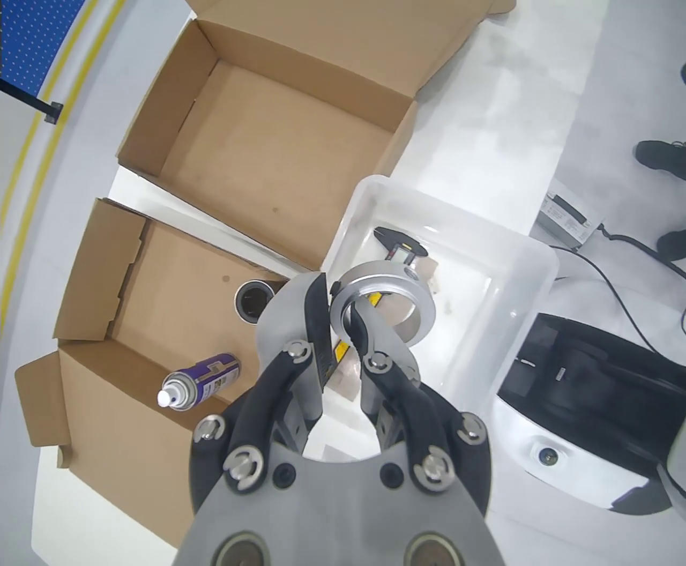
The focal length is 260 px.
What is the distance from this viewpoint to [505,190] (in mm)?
312

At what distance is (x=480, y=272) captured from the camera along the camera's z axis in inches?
12.51

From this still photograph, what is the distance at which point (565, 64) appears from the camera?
298 millimetres

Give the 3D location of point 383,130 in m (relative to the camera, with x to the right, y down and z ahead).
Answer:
(0.062, -0.213, 0.331)

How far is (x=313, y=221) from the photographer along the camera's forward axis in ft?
1.133

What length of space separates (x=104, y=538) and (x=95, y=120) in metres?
1.931

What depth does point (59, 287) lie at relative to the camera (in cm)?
136.7

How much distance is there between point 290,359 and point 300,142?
13.66 inches

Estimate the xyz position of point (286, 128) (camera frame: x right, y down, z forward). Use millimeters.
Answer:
(-69, -228, 348)

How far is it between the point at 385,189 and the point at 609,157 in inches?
48.88

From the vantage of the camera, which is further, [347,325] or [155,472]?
[155,472]

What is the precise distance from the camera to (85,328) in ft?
1.162

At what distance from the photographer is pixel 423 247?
0.320 meters

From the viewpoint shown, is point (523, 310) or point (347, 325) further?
point (523, 310)

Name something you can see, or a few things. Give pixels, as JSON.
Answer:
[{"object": "clear bin", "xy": [515, 299]}, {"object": "metal ring", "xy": [386, 277]}]

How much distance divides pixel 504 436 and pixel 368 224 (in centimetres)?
72.4

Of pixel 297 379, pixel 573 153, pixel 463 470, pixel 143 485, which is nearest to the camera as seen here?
pixel 463 470

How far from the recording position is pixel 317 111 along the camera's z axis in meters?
0.342
